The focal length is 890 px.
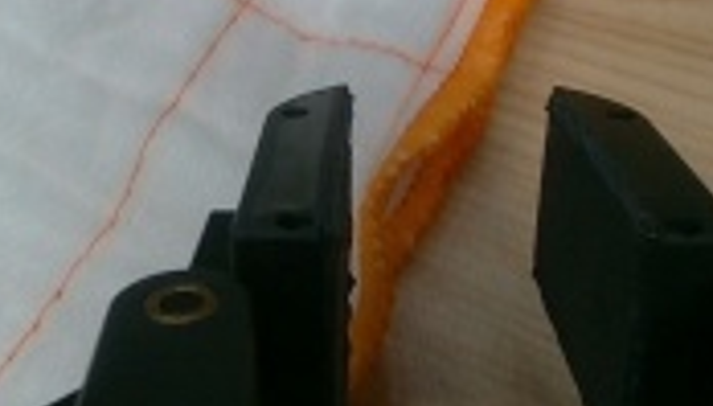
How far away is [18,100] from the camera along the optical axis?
140 mm

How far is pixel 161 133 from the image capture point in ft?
0.47

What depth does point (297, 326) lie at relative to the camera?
77 millimetres

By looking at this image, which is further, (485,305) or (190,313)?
(485,305)

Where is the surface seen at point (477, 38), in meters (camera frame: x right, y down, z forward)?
(0.020, -0.027, 0.146)

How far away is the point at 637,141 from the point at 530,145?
0.06 m

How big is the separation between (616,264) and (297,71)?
8.5 centimetres

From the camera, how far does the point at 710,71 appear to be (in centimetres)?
15.1

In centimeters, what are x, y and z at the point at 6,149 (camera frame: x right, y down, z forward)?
(-5.4, -0.8, 13.7)

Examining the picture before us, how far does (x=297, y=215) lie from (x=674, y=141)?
8.9 cm

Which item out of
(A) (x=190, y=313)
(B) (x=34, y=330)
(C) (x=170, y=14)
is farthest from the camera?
(C) (x=170, y=14)

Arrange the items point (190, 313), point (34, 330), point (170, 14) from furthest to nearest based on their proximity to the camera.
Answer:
1. point (170, 14)
2. point (34, 330)
3. point (190, 313)

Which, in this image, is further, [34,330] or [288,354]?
[34,330]

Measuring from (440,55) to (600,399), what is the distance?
3.21 inches

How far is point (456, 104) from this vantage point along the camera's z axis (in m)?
0.14

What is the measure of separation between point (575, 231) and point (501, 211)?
5.3cm

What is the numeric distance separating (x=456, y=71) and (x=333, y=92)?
50 mm

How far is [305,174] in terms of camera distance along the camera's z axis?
8.3 cm

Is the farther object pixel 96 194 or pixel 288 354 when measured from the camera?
pixel 96 194

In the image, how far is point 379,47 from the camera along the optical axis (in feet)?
0.50

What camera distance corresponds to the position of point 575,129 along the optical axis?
8.8 cm

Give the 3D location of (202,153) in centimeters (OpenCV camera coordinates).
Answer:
(-2.4, -0.8, 14.2)

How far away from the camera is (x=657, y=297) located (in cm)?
7.3
